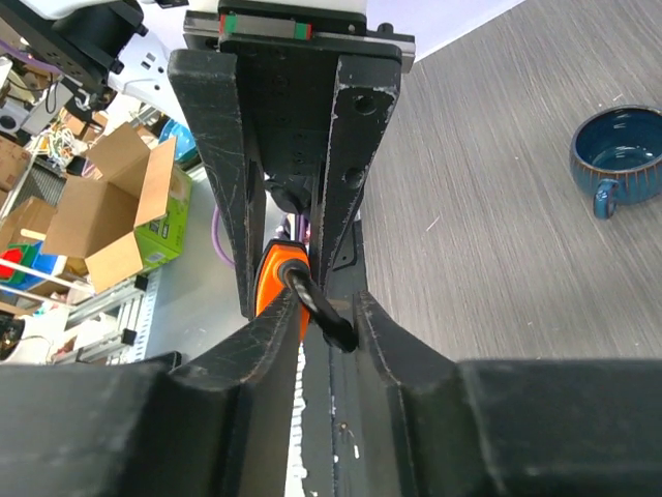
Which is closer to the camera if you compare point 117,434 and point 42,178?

point 117,434

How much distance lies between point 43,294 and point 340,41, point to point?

328 cm

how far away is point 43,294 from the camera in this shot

273 cm

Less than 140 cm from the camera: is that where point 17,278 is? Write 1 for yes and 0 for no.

0

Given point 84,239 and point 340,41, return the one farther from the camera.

point 84,239

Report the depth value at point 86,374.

3 cm

